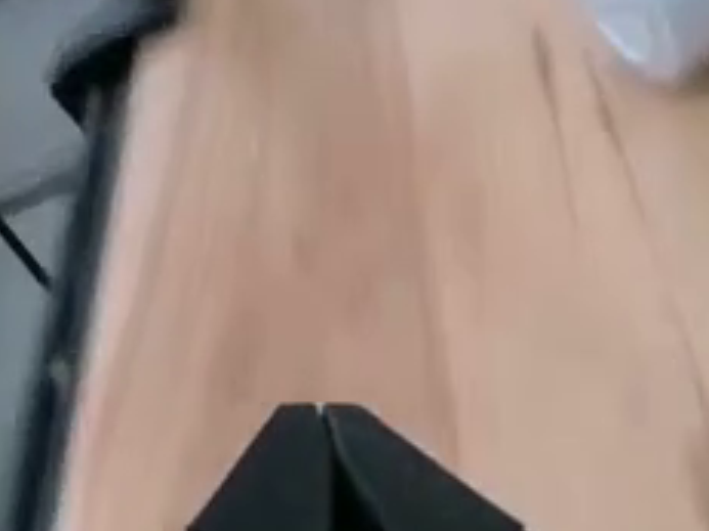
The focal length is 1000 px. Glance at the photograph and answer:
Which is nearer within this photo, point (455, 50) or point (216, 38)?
point (455, 50)

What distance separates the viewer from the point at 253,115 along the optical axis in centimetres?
29.5

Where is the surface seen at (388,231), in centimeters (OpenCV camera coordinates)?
(0.7, -0.8, 23.7)

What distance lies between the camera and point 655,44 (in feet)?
0.71

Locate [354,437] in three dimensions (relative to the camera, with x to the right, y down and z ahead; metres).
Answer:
(0.000, 0.016, 0.095)

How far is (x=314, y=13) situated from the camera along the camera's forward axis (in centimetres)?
31.5

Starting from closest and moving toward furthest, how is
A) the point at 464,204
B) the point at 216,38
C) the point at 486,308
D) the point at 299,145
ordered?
the point at 486,308, the point at 464,204, the point at 299,145, the point at 216,38

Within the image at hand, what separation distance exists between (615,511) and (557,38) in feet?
0.42

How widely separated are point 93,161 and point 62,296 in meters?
0.06

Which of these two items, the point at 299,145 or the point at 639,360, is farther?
the point at 299,145

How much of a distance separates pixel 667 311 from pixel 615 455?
3.0 centimetres

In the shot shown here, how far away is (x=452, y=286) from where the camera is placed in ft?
0.71

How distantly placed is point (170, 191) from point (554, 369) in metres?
0.14

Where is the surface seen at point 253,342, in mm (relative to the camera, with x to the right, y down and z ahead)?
(-24, 18, 233)

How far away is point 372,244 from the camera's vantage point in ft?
0.77

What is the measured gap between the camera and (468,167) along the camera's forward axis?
0.24 meters

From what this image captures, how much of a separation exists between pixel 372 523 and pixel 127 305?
0.639ft

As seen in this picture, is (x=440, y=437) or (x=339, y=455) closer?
(x=339, y=455)

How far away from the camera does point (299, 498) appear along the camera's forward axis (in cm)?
8.0

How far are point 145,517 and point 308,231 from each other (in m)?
0.08

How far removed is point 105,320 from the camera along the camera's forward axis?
263 millimetres

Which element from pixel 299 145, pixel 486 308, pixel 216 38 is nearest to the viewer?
pixel 486 308

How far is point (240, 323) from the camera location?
0.783ft
